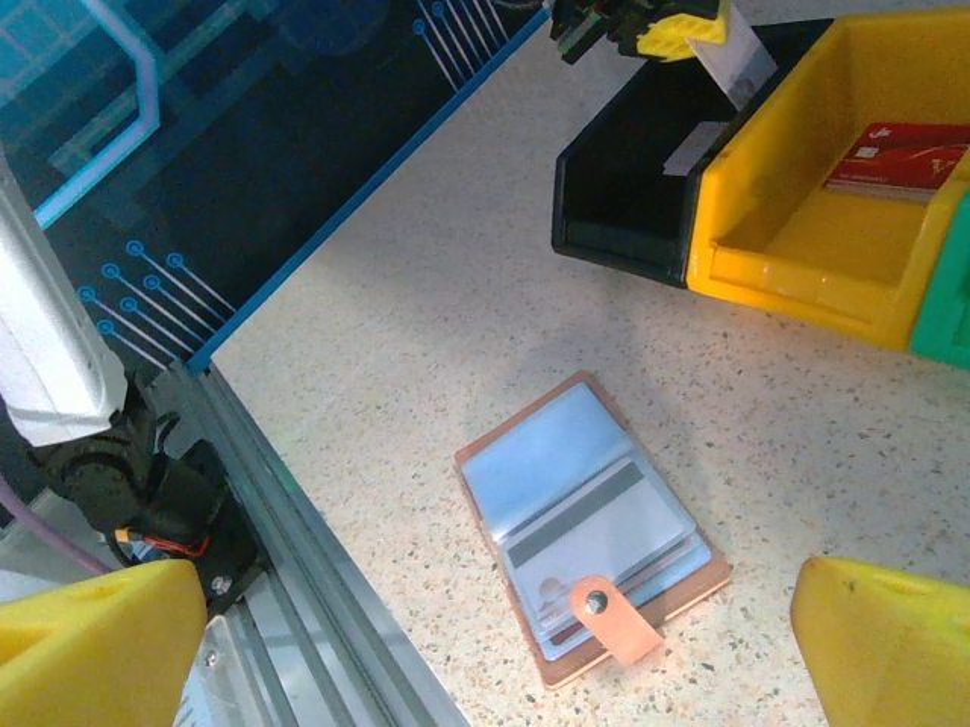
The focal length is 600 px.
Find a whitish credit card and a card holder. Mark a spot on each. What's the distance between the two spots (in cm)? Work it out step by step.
Whitish credit card: pixel (731, 61), depth ~ 37.2 cm
Card holder: pixel (584, 523), depth ~ 31.5 cm
Difference in the image plane ~ 29.5 cm
Depth difference = 37.2 - 31.5 = 5.7 cm
Distance = sqrt(difference in the image plane**2 + depth difference**2) = sqrt(29.5**2 + 5.7**2) = 30.0 cm
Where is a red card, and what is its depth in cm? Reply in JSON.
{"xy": [902, 152], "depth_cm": 35.8}
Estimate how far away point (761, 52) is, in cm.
38.0
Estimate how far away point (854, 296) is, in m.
0.279
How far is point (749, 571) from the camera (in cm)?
27.0
